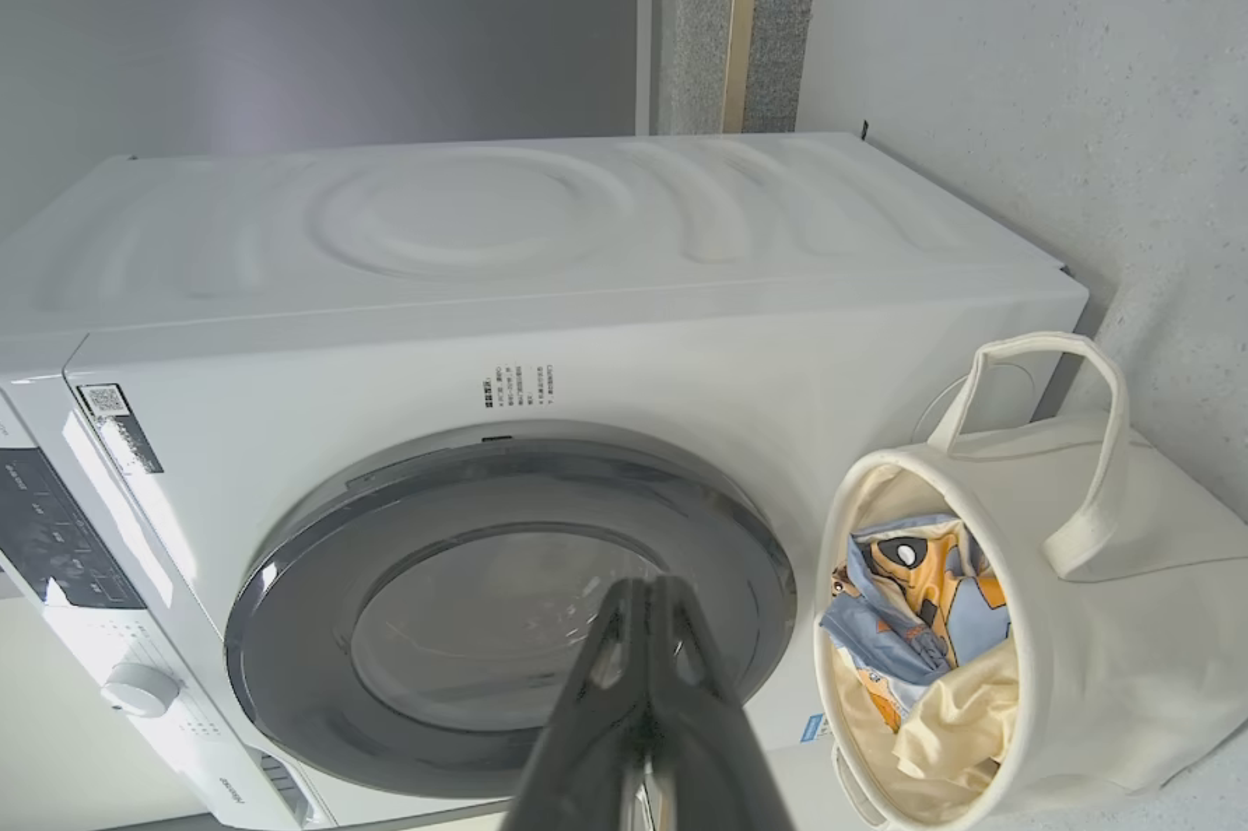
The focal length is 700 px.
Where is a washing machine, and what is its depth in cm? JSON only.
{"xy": [335, 398], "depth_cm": 43.9}
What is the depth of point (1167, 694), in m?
0.377
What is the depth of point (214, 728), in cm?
64.8
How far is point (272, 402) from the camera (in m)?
0.432
